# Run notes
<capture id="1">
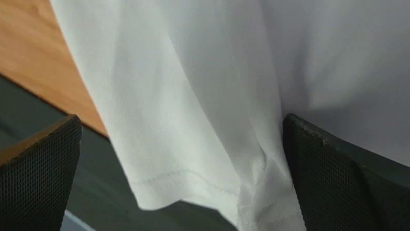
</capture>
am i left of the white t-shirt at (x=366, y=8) yes
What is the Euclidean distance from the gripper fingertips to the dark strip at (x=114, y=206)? ~15.5 centimetres
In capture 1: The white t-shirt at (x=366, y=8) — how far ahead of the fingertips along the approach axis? ~1.1 centimetres
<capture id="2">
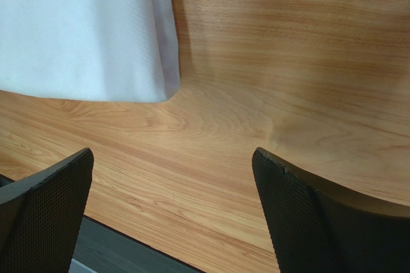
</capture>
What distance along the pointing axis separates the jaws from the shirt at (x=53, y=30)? ~5.7 centimetres
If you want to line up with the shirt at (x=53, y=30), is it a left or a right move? left
